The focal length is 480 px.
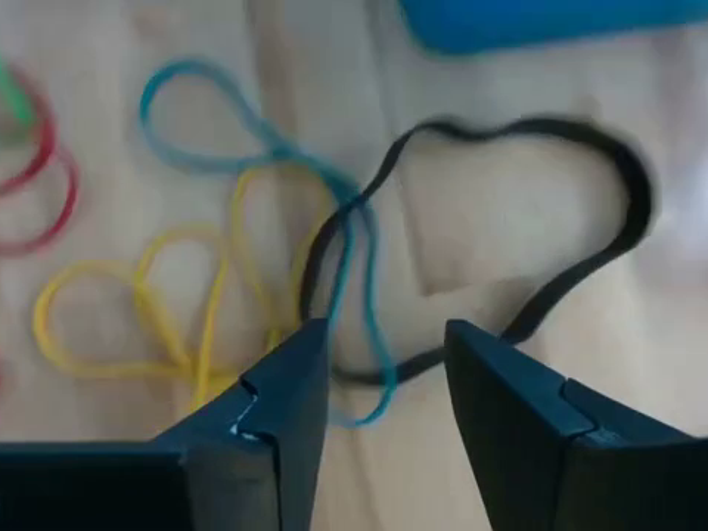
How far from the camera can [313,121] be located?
16.8cm

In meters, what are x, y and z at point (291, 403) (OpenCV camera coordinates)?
(-0.009, 0.019, 0.067)

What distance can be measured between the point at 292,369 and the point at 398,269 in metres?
0.096

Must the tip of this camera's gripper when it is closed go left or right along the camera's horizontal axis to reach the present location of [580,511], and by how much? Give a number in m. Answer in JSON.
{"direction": "right", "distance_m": 0.017}

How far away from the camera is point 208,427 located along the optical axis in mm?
61

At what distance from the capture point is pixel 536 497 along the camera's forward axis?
0.225 ft

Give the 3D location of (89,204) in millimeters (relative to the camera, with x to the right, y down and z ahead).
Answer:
(-84, -19, 151)

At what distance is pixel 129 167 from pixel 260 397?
0.382 feet

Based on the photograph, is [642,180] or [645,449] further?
[642,180]

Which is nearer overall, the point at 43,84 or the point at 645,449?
the point at 645,449

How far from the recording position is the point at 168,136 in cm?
15.8

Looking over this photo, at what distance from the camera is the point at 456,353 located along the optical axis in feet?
0.324

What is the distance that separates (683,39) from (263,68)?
178 mm

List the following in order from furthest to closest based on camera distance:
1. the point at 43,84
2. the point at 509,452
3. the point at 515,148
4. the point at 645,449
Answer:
the point at 515,148, the point at 43,84, the point at 509,452, the point at 645,449

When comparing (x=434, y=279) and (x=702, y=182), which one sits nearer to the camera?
(x=434, y=279)

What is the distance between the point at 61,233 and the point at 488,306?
0.146 metres

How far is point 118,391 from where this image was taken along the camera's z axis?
0.489 ft

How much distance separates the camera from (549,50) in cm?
18.9

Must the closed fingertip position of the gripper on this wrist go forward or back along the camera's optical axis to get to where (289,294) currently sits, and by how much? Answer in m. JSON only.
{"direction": "forward", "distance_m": 0.052}

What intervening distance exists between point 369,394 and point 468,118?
107mm

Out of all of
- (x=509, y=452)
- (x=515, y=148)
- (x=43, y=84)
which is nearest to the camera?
(x=509, y=452)

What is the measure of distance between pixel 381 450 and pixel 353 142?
10.7 centimetres

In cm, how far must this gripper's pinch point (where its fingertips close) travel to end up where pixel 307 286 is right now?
6.1

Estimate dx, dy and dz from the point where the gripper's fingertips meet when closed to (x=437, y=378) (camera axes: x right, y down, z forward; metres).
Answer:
(0.019, 0.022, 0.060)

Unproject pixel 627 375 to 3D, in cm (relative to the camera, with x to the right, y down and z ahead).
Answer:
(10.6, 4.2, 18.4)

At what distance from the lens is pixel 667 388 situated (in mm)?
187

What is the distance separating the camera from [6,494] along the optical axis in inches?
1.34
